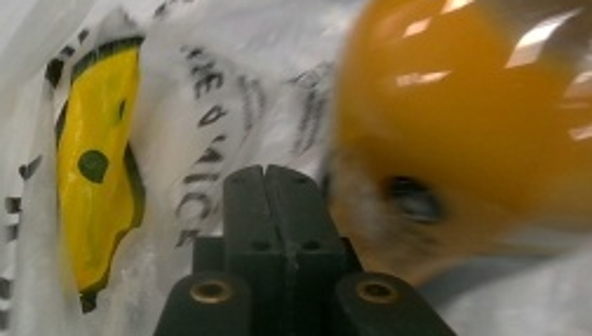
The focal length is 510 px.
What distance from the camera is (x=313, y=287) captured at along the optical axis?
8.0 centimetres

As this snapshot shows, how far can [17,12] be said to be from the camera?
0.812 feet

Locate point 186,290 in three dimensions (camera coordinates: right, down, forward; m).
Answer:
(-0.016, 0.017, 0.070)

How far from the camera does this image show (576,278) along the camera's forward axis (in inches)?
9.08

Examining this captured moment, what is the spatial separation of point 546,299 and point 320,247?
17.4 cm

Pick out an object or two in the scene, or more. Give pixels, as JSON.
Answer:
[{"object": "orange bottle", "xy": [520, 118]}]

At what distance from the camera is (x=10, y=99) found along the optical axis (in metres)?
0.217

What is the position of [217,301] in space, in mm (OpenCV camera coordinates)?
(-11, 18, 69)

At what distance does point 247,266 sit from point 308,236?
0.012 metres

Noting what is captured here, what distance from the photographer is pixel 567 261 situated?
234 mm

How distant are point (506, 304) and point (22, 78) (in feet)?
0.763

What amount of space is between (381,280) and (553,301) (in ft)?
0.573

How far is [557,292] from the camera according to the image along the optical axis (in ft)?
0.738

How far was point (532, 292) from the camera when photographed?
0.222 metres

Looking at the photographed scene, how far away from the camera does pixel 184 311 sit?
6.6 cm
